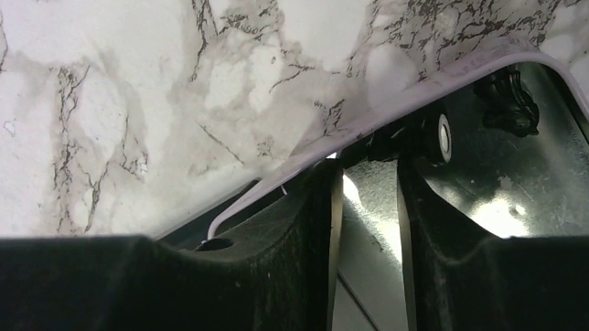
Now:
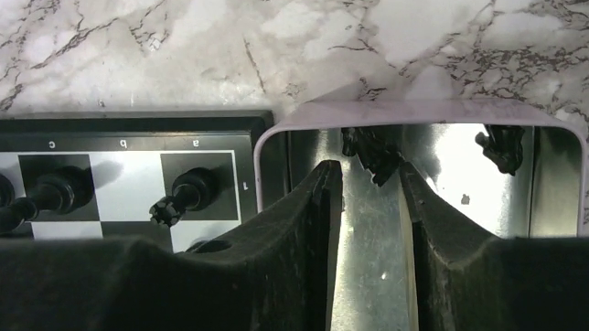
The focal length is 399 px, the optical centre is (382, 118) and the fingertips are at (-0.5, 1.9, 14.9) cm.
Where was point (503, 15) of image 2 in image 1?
out of view
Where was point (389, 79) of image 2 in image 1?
[341, 88]
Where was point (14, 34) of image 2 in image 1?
[61, 212]
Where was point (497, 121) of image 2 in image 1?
[457, 81]
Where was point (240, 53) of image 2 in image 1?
[205, 139]
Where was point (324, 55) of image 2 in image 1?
[269, 99]
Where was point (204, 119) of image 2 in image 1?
[211, 210]
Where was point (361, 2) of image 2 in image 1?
[269, 27]
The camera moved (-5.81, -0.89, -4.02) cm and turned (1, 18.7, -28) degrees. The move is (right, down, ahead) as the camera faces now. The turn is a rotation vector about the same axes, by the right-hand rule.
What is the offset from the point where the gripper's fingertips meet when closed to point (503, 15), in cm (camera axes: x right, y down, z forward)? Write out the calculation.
In image 1: out of view, so can't triangulate
Depth by eye: about 17.4 cm
Right of the camera = (x - centre x) * depth / focal length = (503 - 382) * 17.4 / 399 = 5.3 cm
Down from the camera = (y - centre y) * depth / focal length = (15 - 118) * 17.4 / 399 = -4.5 cm
Offset = (right, down, depth) - fingertips = (5.3, -4.5, 17.4) - (-0.5, 1.9, 14.9) = (5.8, -6.4, 2.5) cm
Between the fingers? no
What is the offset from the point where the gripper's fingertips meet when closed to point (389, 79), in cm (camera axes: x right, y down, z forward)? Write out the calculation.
In image 1: (341, 88)
Lens distortion: small
With the camera's turn undone = (341, 88) rotated by (-1, -18.7, 28) degrees = (225, 42)
Parallax in x = 225 - 389 = -164 px
Pixels from centre = 225 - 382 = -157 px
Depth = (focal length * move right - pixels from centre * move ahead) / parallax = (399 * (-5.81) - (-157) * (-4.02)) / (-164) = (-2318.19 - 631.14) / (-164) = -2949.33 / (-164) = 18.0 cm
Right of the camera = (x - centre x) * depth / focal length = (389 - 382) * 18.0 / 399 = 0.3 cm
Down from the camera = (y - centre y) * depth / focal length = (79 - 118) * 18.0 / 399 = -1.8 cm
Offset = (right, down, depth) - fingertips = (0.3, -1.8, 18.0) - (-0.5, 1.9, 14.9) = (0.8, -3.7, 3.1) cm
Between the fingers? no
